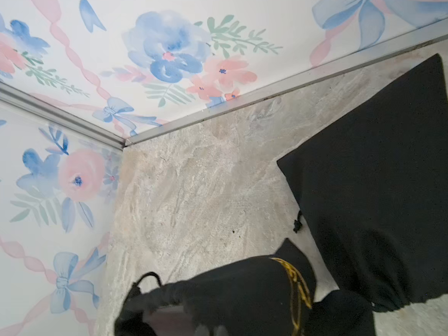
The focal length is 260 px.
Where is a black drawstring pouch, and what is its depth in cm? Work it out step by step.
Pixel: (378, 177)
Edges: (357, 107), (446, 291)
Apparent span = sqrt((446 - 357)^2 + (291 - 107)^2) = 204 px
True span: about 19.0 cm
Distance = focal length * true span / apparent span = 260 * 19.0 / 204 = 24.2 cm
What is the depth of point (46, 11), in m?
0.377
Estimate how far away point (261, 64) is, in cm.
40.4
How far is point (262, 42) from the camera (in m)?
0.367
